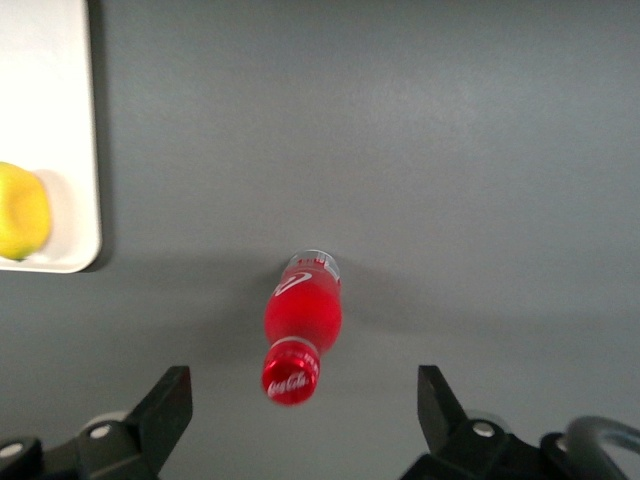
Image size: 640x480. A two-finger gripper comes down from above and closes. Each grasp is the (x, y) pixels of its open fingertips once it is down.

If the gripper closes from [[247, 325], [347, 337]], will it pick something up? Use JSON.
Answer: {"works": true}

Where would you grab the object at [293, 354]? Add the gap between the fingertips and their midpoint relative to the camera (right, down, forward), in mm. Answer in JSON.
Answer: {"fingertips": [[250, 341], [339, 360]], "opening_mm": 48, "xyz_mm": [-16, 59, 204]}

